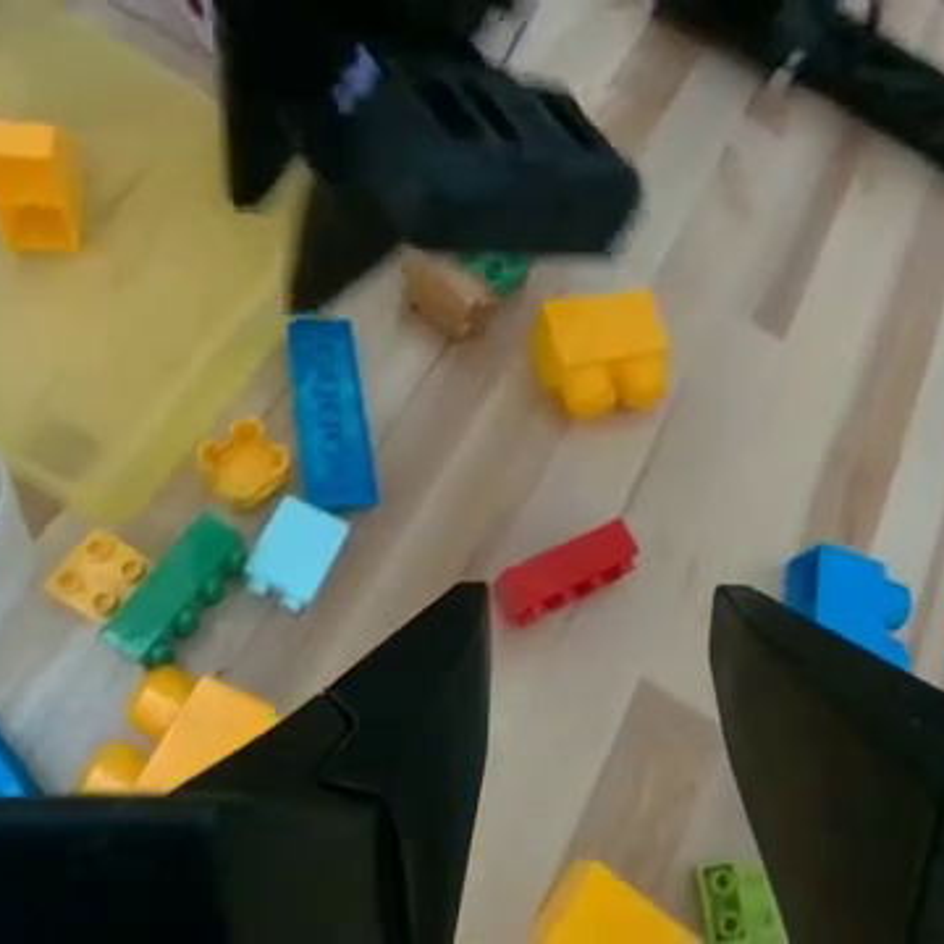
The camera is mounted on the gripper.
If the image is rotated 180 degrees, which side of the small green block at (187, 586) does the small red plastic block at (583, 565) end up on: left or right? left
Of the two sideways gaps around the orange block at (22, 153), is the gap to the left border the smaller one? yes
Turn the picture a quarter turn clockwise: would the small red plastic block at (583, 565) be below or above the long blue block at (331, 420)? below
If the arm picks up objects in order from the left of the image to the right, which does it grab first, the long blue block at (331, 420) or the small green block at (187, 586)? the small green block
